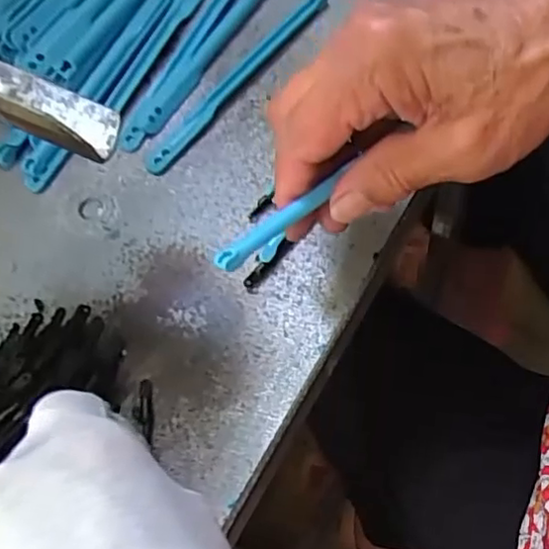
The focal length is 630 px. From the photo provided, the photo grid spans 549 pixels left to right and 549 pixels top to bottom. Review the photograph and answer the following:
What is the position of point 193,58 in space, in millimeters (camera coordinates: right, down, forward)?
(-41, -118, 390)

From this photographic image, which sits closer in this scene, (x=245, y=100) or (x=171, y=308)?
(x=171, y=308)

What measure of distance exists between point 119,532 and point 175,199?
0.197 meters

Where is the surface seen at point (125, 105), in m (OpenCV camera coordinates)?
(-0.076, -0.088, 0.381)

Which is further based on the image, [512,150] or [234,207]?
[234,207]

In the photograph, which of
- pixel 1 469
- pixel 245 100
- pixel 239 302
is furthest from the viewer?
pixel 245 100

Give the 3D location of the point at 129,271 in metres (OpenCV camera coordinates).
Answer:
(-0.070, 0.001, 0.341)

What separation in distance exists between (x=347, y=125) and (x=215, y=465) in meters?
0.162

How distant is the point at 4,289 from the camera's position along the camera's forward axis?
34.9 centimetres

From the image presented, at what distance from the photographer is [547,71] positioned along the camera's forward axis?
21.9cm

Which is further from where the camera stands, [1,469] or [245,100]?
[245,100]

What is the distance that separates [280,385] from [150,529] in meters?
0.115

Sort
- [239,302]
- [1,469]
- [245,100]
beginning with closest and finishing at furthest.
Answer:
[1,469] → [239,302] → [245,100]

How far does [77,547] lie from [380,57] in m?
0.185

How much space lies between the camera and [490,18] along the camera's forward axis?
0.224m

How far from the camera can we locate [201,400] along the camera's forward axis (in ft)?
1.007

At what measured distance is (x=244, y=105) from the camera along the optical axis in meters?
0.373

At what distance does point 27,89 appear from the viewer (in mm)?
263

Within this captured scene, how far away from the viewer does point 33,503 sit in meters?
0.202

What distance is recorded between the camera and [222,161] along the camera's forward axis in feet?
1.181

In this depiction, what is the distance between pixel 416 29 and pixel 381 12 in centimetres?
1.4

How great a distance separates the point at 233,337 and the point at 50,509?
0.133 m

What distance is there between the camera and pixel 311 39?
1.265 feet
